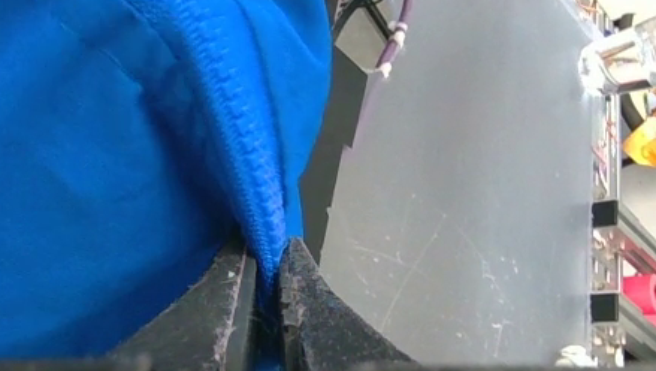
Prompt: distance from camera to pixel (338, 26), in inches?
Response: 16.5 inches

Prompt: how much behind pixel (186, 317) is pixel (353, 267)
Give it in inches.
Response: 13.2 inches

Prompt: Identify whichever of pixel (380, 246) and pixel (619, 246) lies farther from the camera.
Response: Pixel (619, 246)

